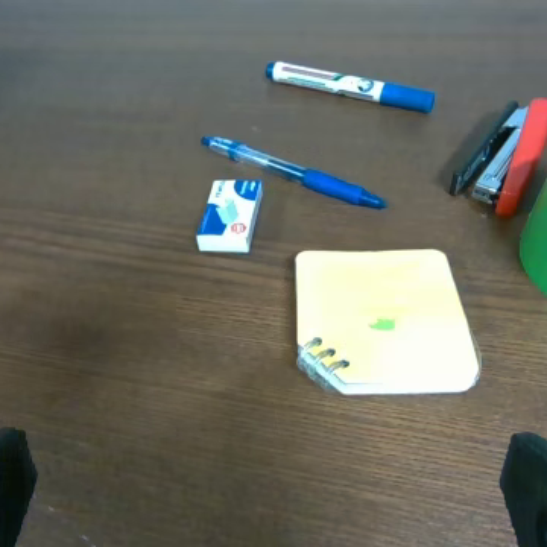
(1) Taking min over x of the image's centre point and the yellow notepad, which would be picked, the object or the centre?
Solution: the centre
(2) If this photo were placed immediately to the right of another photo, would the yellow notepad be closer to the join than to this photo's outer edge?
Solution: no
